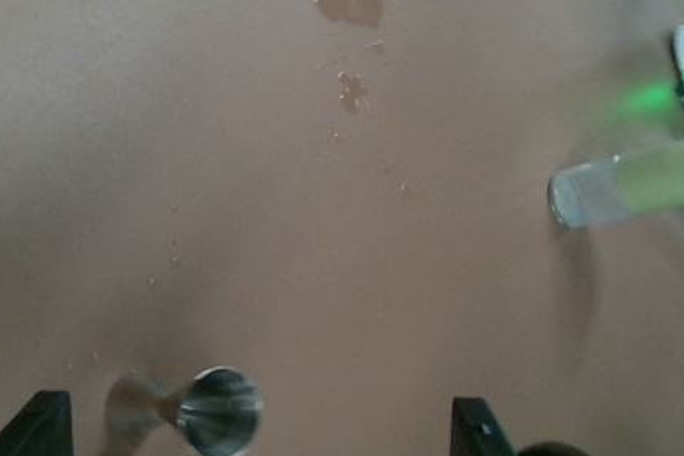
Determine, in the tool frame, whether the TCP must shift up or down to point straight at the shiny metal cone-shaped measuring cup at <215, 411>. down
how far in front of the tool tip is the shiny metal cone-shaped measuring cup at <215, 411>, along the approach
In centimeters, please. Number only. 17.0
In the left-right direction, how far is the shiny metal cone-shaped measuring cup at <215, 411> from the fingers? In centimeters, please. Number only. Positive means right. -3.6
